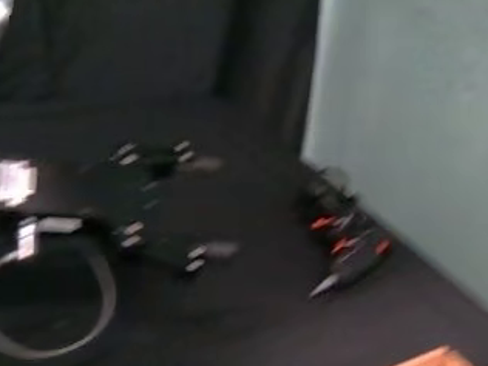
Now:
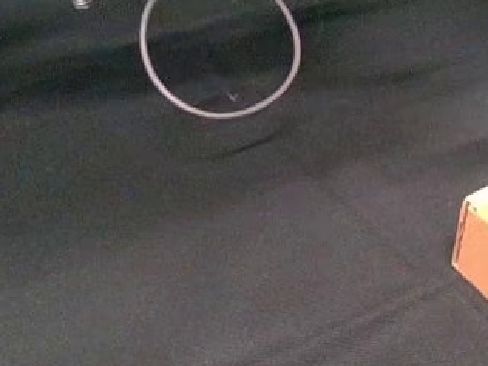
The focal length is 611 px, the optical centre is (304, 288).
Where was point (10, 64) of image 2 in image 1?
out of view
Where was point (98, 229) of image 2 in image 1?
out of view
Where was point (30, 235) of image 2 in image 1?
out of view
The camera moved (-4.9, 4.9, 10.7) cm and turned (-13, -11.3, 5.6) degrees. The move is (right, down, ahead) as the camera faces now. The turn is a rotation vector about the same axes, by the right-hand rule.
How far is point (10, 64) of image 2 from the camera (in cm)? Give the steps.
Match in image 1: out of view, so can't triangulate
Estimated depth ≈ 39.7 cm
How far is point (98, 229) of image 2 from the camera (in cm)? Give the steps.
Match in image 1: out of view, so can't triangulate
Estimated depth ≈ 29.8 cm
